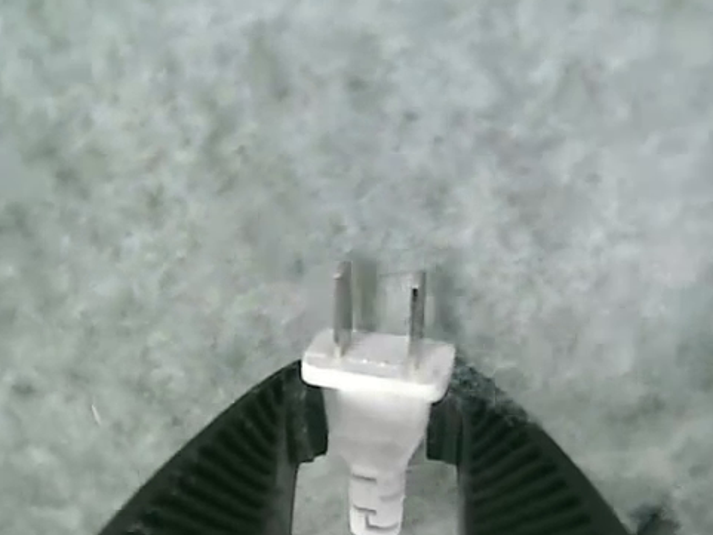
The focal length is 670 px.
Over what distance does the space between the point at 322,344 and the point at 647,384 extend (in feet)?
0.190

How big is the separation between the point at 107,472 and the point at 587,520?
10.1 centimetres

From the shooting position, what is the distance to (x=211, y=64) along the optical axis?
3.98 inches

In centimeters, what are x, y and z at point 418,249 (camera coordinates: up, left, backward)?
(0.3, -1.0, -11.0)

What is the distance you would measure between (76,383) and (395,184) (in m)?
0.076

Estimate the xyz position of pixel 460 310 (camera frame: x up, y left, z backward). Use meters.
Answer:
(-0.007, -0.018, -0.114)

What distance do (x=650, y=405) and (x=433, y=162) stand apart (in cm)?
6.0

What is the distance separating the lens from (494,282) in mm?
110

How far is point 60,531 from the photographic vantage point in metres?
0.155

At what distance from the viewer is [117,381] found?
133 millimetres

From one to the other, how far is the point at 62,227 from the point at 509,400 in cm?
8.2

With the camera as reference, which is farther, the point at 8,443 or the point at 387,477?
the point at 8,443

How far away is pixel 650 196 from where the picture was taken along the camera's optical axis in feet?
0.325

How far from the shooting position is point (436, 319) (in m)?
0.115

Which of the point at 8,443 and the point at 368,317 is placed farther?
the point at 8,443

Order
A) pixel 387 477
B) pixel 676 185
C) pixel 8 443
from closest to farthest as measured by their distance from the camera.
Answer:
pixel 676 185 < pixel 387 477 < pixel 8 443

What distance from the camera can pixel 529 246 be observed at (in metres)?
0.106

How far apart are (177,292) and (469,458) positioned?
5.8 cm

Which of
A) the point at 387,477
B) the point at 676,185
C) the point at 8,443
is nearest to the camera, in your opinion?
the point at 676,185

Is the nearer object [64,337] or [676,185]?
[676,185]

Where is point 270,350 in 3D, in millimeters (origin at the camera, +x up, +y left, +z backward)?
(-15, 16, -124)

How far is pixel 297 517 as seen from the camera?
0.143m

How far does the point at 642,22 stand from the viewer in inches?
3.47
